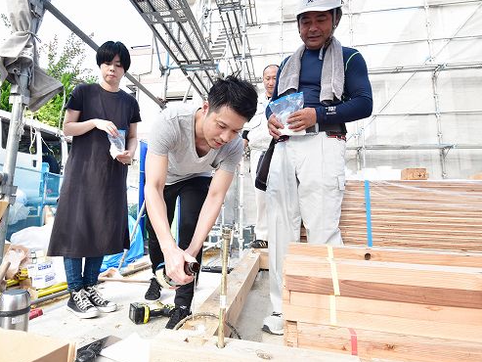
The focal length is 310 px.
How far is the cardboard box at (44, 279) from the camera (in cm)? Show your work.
Edges: (31, 282), (55, 278)
Actual size ≈ 17.8 cm
Size in the image = √((55 - 31)² + (282 - 278)²) = 24 px
Distance = focal length × actual size / size in the image = 310 × 17.8 / 24 = 229.9 cm
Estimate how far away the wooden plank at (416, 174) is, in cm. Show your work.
Edges: (400, 174), (428, 173)
Actual size ≈ 25.4 cm
Size in the image = √((428 - 400)² + (174 - 173)²) = 28 px
Distance = focal length × actual size / size in the image = 310 × 25.4 / 28 = 281.2 cm
